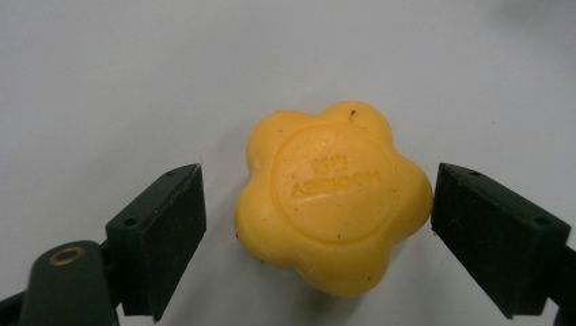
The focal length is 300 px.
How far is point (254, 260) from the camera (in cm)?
11.4
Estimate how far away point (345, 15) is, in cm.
15.7
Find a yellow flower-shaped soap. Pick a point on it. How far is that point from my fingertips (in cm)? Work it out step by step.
Where the fingertips would meet: pixel (313, 182), depth ≈ 11.4 cm
Yellow flower-shaped soap: pixel (333, 197), depth ≈ 8.8 cm
Ahead = object depth - fingertip depth = 8.8 - 11.4 = -2.6 cm
Right of the fingertips ≈ 0.4 cm
Down from the fingertips ≈ 0.3 cm
Total distance = sqrt(ahead^2 + right^2 + down^2) = sqrt((-2.6)^2 + 0.4^2 + 0.3^2) = 2.6 cm
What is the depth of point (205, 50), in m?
0.147
